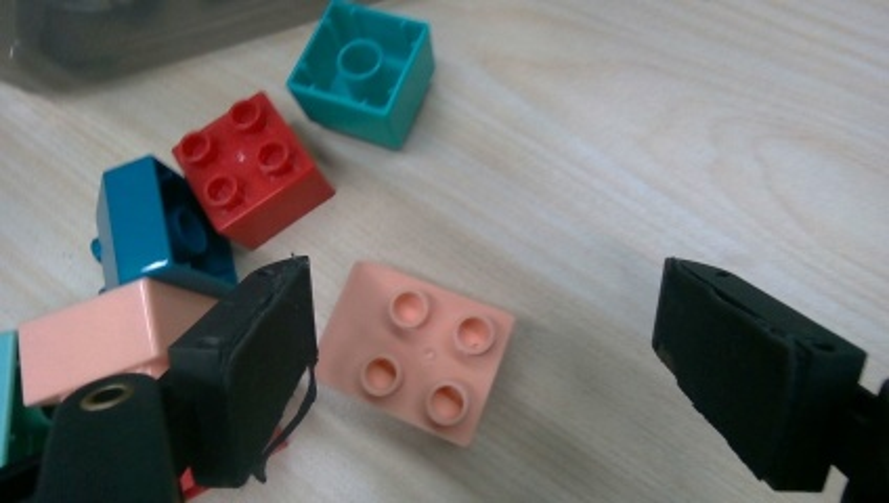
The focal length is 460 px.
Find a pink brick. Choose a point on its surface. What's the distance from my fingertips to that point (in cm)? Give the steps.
Where the fingertips would meet: at (479, 286), depth ≈ 11.2 cm
Pink brick: at (416, 353), depth ≈ 10.9 cm
Ahead = object depth - fingertip depth = 10.9 - 11.2 = -0.3 cm
Right of the fingertips ≈ -1.5 cm
Down from the fingertips ≈ 1.6 cm
Straight-line distance = √(ahead² + right² + down²) = √((-0.3)² + (-1.5)² + 1.6²) = 2.2 cm
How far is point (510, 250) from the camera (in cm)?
13.2
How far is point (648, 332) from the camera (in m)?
0.123
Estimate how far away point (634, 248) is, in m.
0.129
